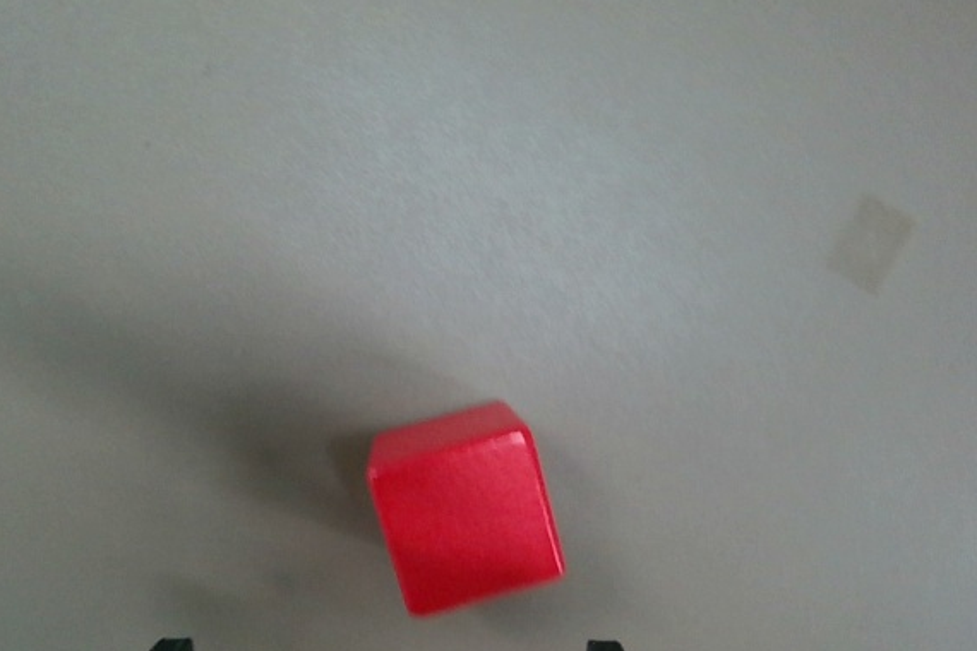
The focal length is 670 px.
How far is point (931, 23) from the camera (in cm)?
22.0
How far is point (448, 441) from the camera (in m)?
0.196
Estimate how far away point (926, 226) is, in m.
0.232
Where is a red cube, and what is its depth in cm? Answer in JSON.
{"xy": [465, 511], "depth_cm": 19.2}
